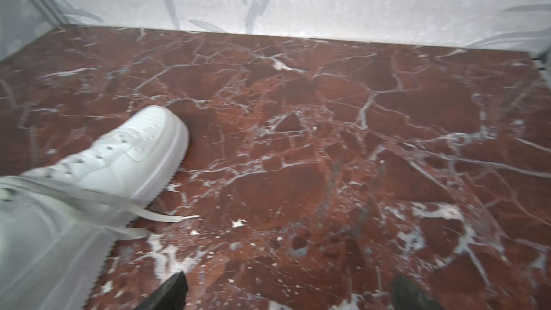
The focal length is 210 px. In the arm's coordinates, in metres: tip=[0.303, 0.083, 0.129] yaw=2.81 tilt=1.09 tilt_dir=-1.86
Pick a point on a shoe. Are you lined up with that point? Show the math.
Shoe: pixel (70, 205)
Where the gripper would land if lowered vertically: (293, 304)
Gap right in the picture ≈ -0.187 m
Gap up in the picture ≈ 0.065 m
Picture right, in the arm's axes = (cos(yaw), sin(yaw)) = (cos(2.81), sin(2.81)) = (-0.946, 0.326)
Picture up, in the arm's axes = (-sin(yaw), cos(yaw)) = (-0.326, -0.946)
Move = gap right × picture right + gap up × picture up = -0.187 × (-0.946, 0.326) + 0.065 × (-0.326, -0.946) = (0.156, -0.122) m
Target = tip + move = (0.303, 0.083) + (0.156, -0.122) = (0.459, -0.039) m
Distance to move = √(0.156² + (-0.122)²) = 0.198 m
Lined up (within 0.02 m)? 0.198 ≥ 0.02, so no
